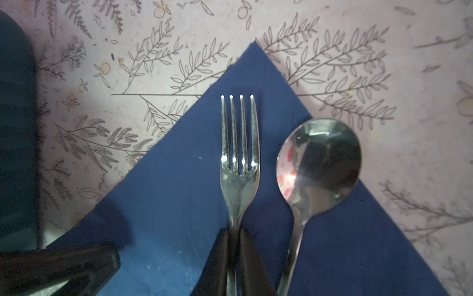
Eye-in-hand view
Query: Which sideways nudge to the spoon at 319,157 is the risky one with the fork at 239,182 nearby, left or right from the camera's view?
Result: left
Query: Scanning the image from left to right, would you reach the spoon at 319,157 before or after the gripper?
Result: after
